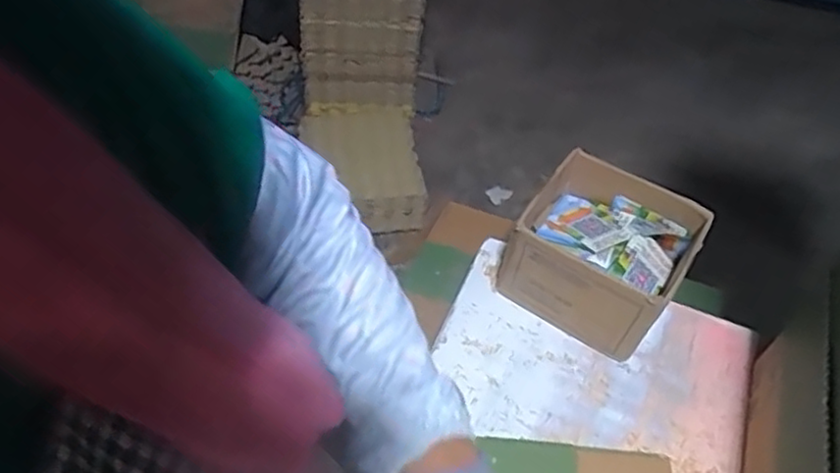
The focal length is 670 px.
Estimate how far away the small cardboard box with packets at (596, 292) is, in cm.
73.2
